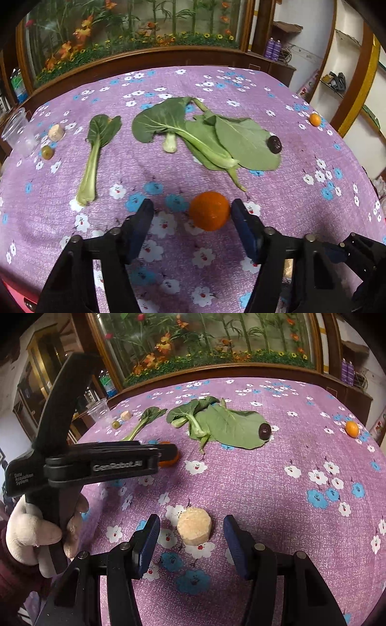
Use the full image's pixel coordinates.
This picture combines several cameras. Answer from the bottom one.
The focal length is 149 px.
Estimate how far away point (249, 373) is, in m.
0.817
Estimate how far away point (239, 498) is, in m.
0.137
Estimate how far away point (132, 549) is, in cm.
7.4
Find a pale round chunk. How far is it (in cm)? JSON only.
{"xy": [194, 526], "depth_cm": 11.3}
